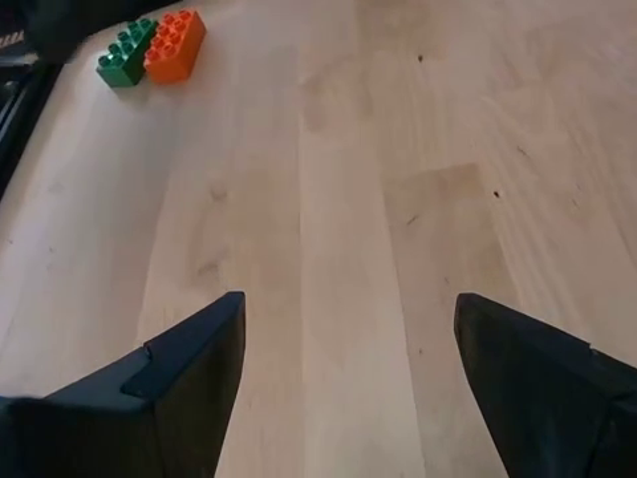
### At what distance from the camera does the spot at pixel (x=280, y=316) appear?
About 0.207 meters

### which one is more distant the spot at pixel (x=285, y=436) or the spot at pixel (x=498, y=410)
The spot at pixel (x=285, y=436)

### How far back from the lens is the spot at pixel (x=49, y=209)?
About 0.309 meters

